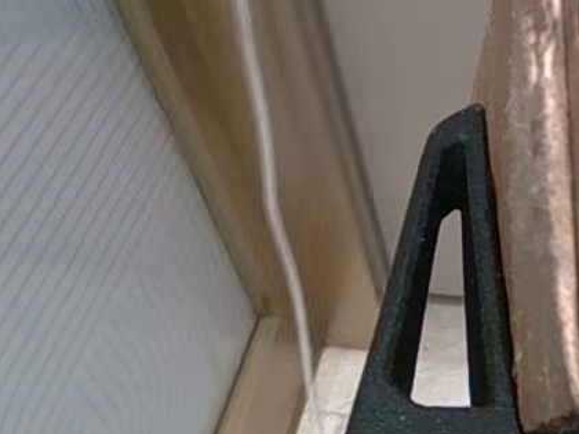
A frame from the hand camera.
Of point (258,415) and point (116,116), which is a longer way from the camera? point (258,415)
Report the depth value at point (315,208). approximately 29.0 inches
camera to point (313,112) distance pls approximately 25.7 inches
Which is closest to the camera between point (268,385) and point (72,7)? point (72,7)
